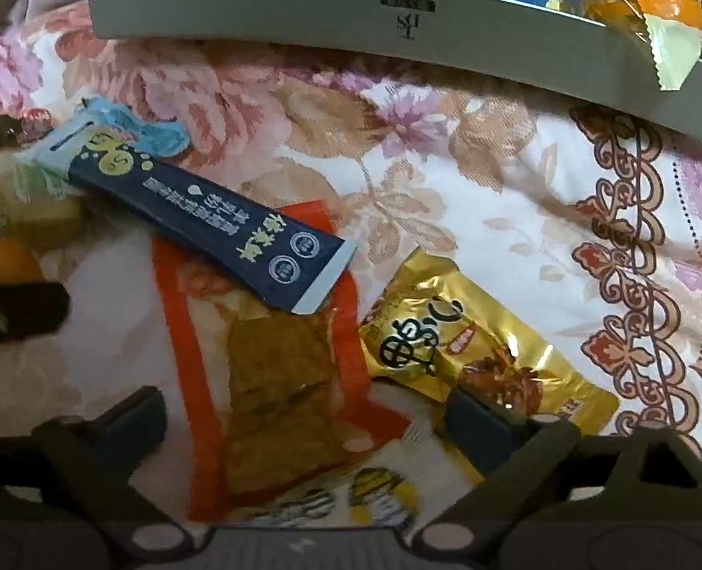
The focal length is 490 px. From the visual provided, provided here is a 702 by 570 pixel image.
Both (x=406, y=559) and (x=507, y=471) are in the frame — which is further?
(x=507, y=471)

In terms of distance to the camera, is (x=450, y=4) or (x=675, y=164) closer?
(x=450, y=4)

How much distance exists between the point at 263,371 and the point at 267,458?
32 mm

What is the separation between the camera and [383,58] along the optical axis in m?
0.224

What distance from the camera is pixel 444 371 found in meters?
0.159

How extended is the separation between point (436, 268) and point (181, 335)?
0.102 meters

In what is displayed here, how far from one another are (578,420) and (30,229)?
23.2cm

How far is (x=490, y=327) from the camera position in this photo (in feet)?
0.559

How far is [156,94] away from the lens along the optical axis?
262mm

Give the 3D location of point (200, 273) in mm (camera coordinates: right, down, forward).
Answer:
(-61, -5, 195)

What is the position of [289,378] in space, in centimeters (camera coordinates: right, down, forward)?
(-2.0, 3.1, 16.0)

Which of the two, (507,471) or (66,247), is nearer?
(507,471)

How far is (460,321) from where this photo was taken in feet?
0.563

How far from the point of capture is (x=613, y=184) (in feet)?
0.688

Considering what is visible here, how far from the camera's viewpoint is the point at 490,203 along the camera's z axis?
0.235 m

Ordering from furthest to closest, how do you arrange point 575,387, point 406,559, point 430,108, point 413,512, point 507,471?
point 430,108
point 575,387
point 413,512
point 507,471
point 406,559

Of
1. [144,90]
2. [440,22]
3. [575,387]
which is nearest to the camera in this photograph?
[575,387]

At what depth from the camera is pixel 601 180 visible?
210 millimetres

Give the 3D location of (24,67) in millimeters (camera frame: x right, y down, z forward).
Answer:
(-239, -163, 280)

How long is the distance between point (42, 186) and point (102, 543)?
0.196 meters

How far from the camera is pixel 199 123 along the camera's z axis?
0.257 meters

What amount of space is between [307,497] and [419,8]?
0.617 ft

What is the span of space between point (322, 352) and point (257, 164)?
0.123 meters
